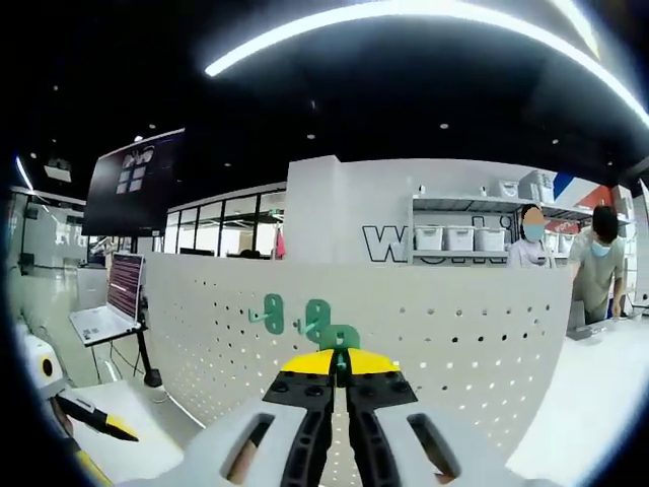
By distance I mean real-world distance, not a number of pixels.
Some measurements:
The distance of the spot at (190, 390) from the spot at (490, 221) is about 10.0 feet.
In camera coordinates, the spot at (278, 192) has a depth of 12.1 feet.
The range offset of the spot at (384, 195) beyond the spot at (464, 235) is 2.7 feet.
